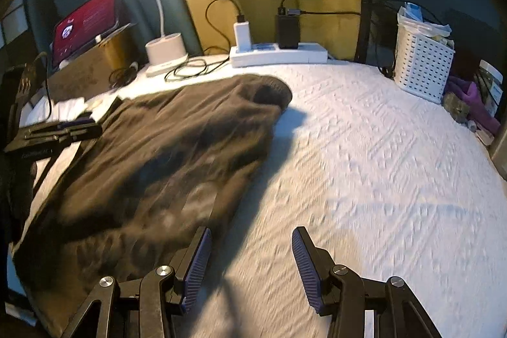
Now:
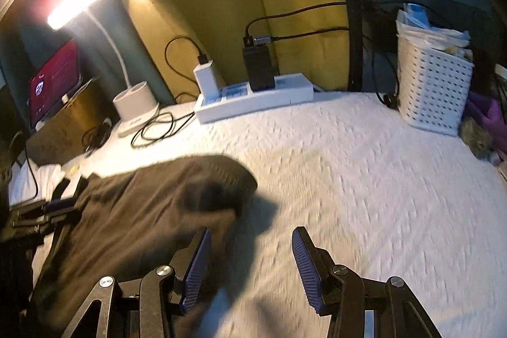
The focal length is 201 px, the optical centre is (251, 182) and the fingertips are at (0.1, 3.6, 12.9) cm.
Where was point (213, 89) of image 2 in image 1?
[246, 42]
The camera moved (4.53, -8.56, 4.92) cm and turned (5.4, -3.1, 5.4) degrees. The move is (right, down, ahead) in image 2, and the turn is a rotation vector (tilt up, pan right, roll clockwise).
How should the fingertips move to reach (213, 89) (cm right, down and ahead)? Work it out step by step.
Same point in image 1: (246, 42)
Lens distortion: significant, but it mostly cancels in the depth
With the camera's turn undone = (246, 42) rotated by (-5.4, 3.1, -5.4) degrees = (245, 69)
Parallax in x = 245 - 213 = 32 px
Pixels from centre = 245 - 251 = -6 px
Depth = (focal length * move right - pixels from centre * move ahead) / parallax = (201 * 4.53 - (-6) * 4.92) / 32 = (910.53 - (-29.52)) / 32 = 940.05 / 32 = 29.4 cm
Right of the camera ≈ -6.3 cm
Down from the camera ≈ -15.0 cm
From the fingertips = (right, down, depth) - fingertips = (-6.3, -15.0, 29.4) - (0.1, 3.6, 12.9) = (-6.4, -18.6, 16.5) cm
Between the fingers? no
